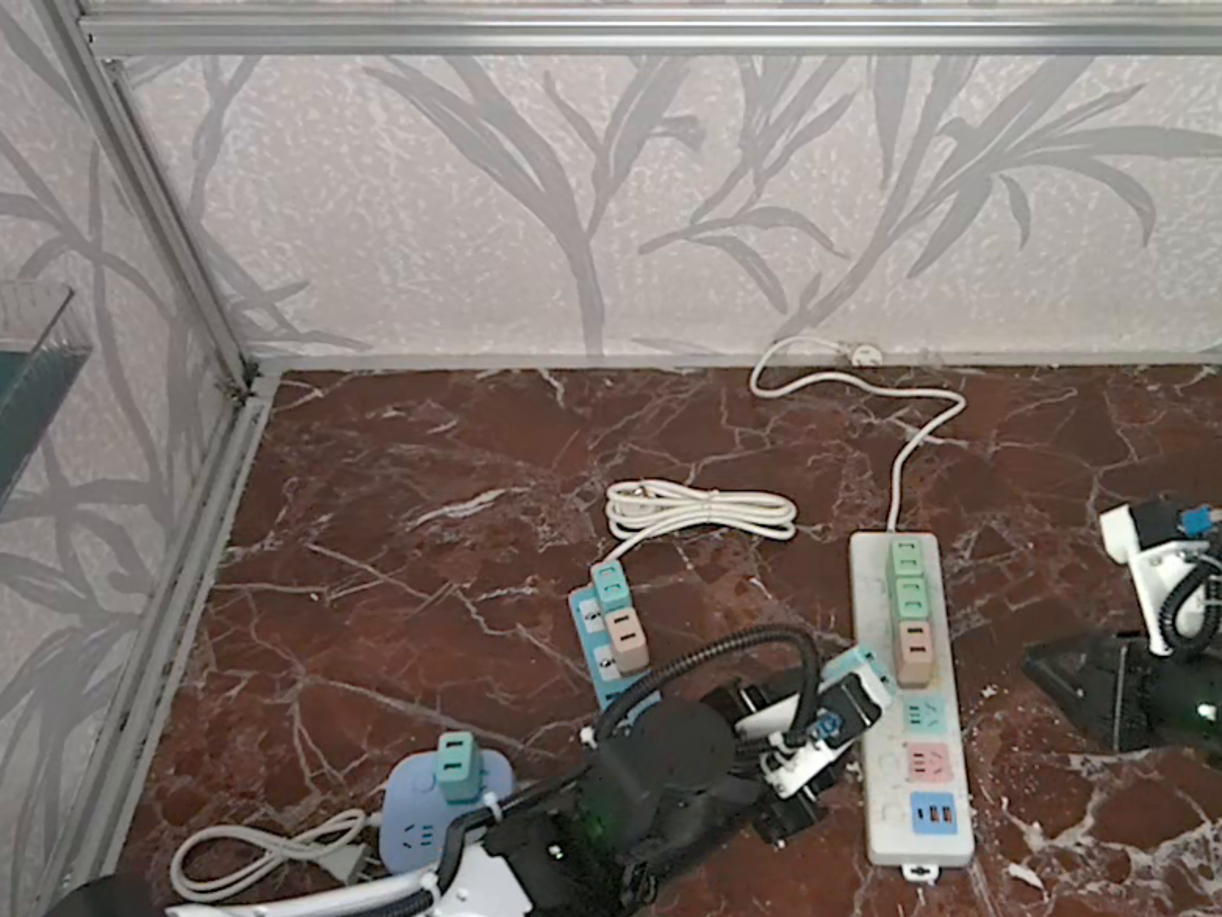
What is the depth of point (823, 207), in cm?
114.8
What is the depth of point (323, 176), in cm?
110.5
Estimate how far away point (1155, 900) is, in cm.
88.3
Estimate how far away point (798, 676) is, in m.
0.749
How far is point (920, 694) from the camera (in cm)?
95.9
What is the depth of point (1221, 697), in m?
0.623
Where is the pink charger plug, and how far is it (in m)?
(628, 631), 0.957 m
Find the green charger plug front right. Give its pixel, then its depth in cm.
(906, 568), 99.8 cm
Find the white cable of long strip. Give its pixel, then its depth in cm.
(961, 402), 118.5 cm
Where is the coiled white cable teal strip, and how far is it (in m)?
(634, 509), 1.092 m
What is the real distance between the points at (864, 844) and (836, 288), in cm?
58.4
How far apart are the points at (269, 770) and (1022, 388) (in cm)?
81.8
